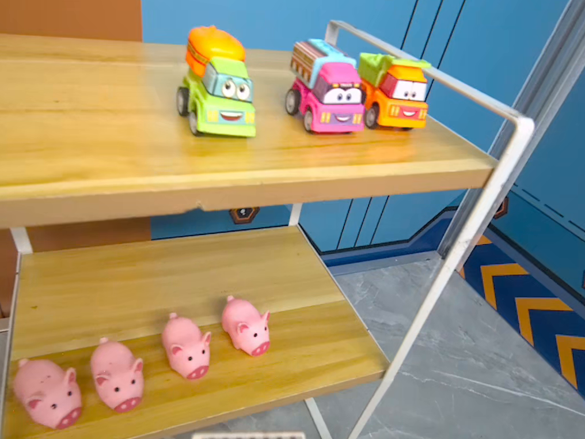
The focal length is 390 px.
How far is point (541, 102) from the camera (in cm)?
59.1
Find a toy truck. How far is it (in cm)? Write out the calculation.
Pixel: (216, 86)
Opposite edges: (215, 27), (215, 133)
Span in the image = 133 - 27 = 106 px
Physical span ≈ 5.0 cm
Distance from the camera = focal length · physical span / span in the image = 390 · 5.0 / 106 = 18.4 cm
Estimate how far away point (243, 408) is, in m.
0.282
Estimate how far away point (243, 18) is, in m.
0.407
